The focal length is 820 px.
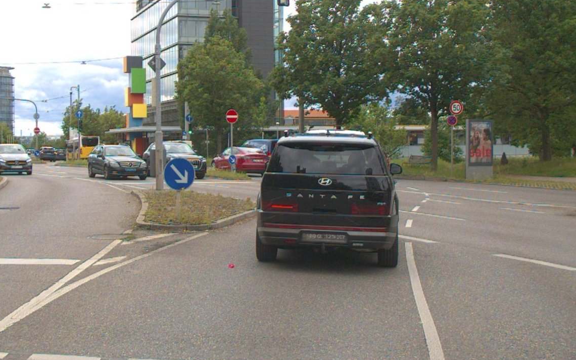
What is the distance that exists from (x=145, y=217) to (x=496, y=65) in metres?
24.4

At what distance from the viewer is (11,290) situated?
885 cm

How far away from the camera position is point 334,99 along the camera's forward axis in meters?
45.4

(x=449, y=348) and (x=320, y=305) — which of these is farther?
(x=320, y=305)

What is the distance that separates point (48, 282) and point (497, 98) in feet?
129

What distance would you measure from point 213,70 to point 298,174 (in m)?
50.0

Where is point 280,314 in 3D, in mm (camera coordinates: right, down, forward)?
(-79, 1251, 8052)

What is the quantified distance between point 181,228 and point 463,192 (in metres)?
16.5

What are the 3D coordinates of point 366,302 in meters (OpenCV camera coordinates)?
(0.83, 1.25, 8.93)

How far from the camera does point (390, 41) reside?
3803 centimetres

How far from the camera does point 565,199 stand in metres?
26.2

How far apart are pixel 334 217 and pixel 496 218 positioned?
10493 millimetres

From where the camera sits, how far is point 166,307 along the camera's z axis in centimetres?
814

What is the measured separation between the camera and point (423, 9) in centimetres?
3849

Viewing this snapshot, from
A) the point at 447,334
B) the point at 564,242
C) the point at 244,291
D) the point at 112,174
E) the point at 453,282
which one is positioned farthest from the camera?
the point at 112,174

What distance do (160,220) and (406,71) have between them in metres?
24.6

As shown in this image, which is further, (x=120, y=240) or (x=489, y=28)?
(x=489, y=28)

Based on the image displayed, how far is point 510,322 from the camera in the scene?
803 centimetres

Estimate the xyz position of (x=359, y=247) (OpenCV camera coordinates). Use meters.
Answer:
(0.84, 0.76, 9.84)

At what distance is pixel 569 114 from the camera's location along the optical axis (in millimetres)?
41783

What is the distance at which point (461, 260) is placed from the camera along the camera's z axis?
12.6 metres

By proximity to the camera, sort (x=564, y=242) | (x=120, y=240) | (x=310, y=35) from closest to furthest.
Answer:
1. (x=120, y=240)
2. (x=564, y=242)
3. (x=310, y=35)

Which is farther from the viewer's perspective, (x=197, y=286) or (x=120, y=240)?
(x=120, y=240)
